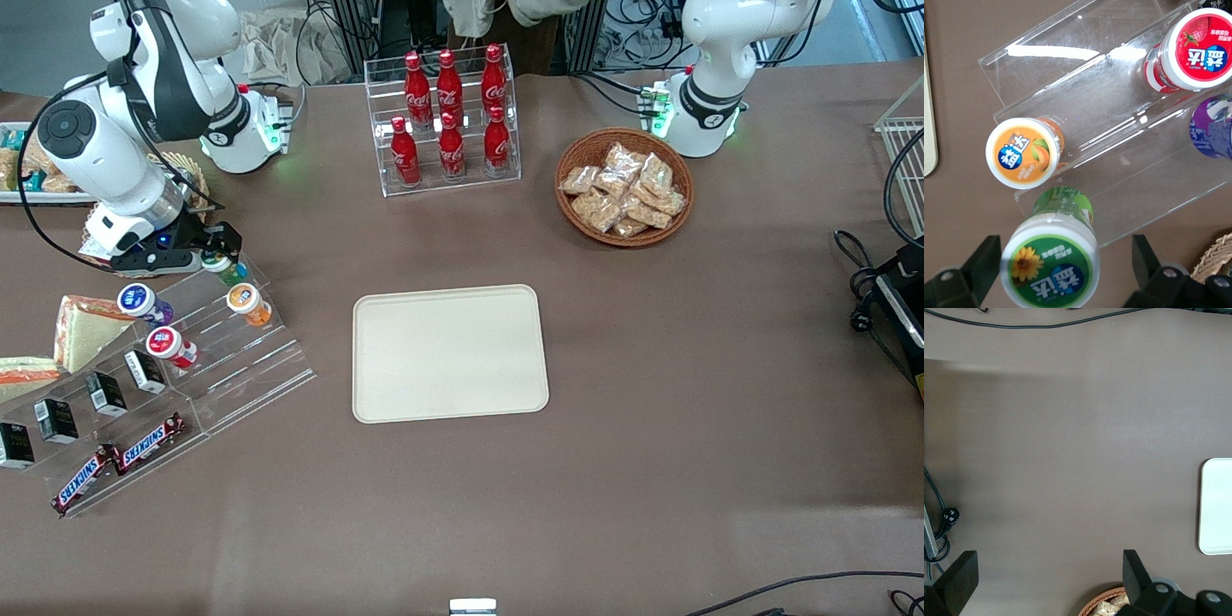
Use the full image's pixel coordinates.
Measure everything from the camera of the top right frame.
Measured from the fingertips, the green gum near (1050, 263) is 25 millimetres away.
